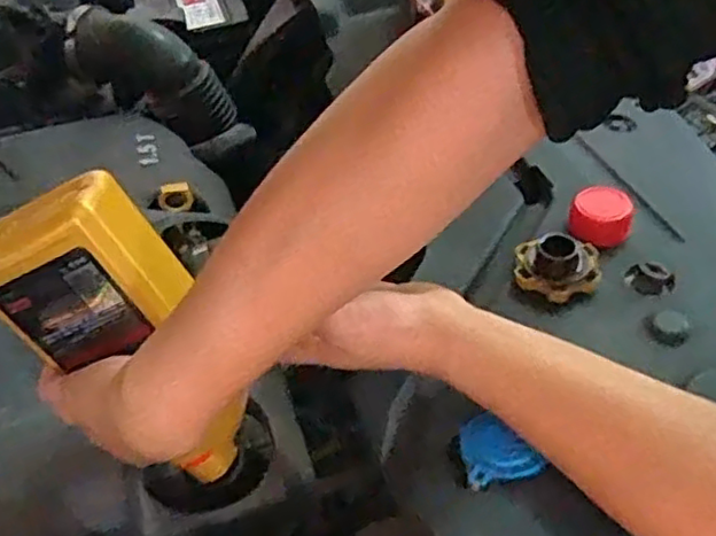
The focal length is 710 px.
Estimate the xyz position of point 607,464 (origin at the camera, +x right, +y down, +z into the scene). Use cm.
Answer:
(12.2, 9.6, 34.9)

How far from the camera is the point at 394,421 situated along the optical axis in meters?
0.461

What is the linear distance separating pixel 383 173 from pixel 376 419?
1.022 feet

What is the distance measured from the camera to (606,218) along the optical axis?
0.544 m

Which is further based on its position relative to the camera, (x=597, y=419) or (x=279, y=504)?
(x=279, y=504)

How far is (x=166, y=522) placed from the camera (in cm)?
50.9

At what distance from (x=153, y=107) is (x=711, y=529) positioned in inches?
30.11

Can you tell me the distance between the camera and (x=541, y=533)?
37.2 centimetres

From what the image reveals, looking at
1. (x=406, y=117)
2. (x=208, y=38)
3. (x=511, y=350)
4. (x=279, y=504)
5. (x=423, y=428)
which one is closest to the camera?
(x=406, y=117)

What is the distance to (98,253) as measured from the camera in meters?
0.418

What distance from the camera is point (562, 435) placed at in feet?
1.200

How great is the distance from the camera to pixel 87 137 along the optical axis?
0.835m

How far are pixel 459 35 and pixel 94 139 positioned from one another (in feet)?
2.127

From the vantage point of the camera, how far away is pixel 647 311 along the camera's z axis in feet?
1.615

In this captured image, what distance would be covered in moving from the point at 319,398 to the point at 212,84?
481 millimetres

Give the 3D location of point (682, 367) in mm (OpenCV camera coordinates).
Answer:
(207, 64, 455)

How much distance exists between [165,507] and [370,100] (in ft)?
1.159

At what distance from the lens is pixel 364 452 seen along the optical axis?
0.547 meters

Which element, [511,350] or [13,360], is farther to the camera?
[13,360]

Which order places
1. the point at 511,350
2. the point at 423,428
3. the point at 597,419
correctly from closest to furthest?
the point at 597,419, the point at 511,350, the point at 423,428

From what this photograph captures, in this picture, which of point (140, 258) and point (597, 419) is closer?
point (597, 419)

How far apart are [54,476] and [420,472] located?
26.4 centimetres

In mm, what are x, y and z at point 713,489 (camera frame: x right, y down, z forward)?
(158, 98, 317)
